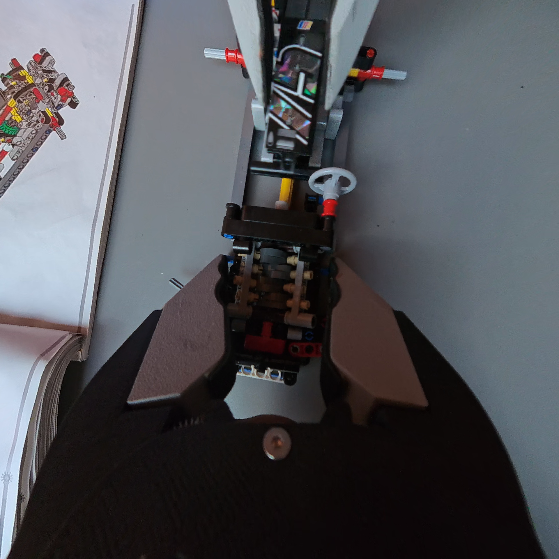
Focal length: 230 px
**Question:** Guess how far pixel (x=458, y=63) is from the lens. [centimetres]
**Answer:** 17.4

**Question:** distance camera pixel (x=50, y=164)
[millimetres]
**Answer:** 163

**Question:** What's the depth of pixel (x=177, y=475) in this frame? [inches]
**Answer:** 1.8

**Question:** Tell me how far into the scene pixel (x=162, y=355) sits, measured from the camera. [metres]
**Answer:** 0.073

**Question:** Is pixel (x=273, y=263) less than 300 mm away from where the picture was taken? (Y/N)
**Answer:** Y

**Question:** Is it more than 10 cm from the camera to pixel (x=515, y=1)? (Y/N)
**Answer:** Y

